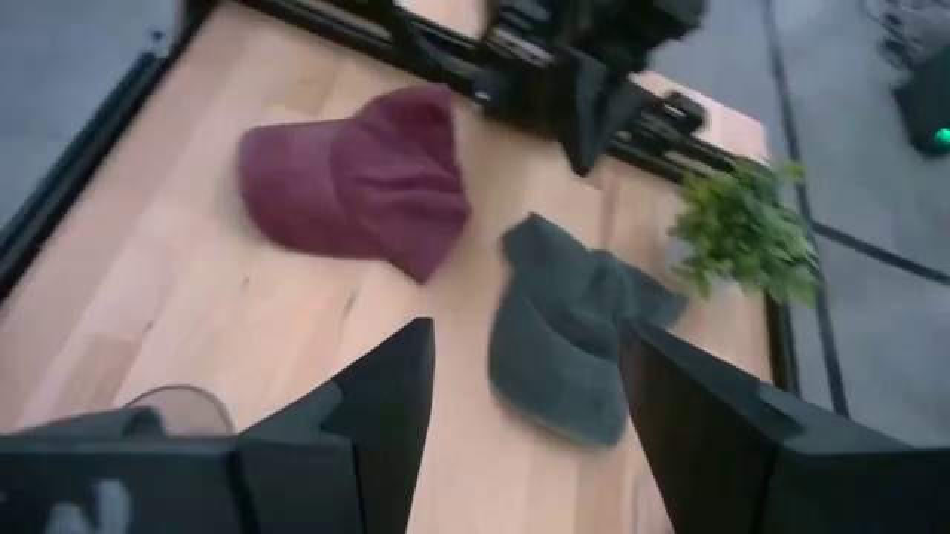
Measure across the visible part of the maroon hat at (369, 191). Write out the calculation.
True size ≈ 20.6 cm
Edge pixels: (246, 211), (461, 177)
Size in the image = sqrt((461 - 246)^2 + (211 - 177)^2) = 218 px
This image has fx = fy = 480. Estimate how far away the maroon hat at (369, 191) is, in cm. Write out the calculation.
Distance from the camera = focal length * true size / size in the image = 480 * 20.6 / 218 = 45.4 cm
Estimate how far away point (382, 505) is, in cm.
7.5
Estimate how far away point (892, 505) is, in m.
0.04
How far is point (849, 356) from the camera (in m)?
1.90
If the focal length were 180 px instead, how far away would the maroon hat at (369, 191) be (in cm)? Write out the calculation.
Distance from the camera = focal length * true size / size in the image = 180 * 20.6 / 218 = 17.0 cm
